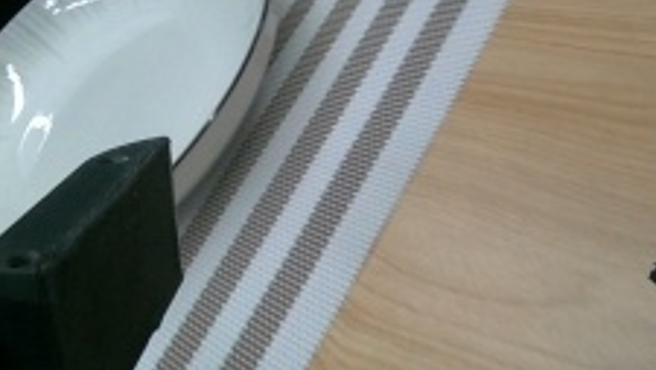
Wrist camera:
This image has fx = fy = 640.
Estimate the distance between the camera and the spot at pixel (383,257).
175 mm
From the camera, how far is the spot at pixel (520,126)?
173 mm
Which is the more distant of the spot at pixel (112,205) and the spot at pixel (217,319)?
The spot at pixel (217,319)
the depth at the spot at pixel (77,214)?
75 mm
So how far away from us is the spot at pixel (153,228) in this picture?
88 mm
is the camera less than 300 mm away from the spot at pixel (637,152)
Yep
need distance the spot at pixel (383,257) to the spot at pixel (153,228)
97 mm
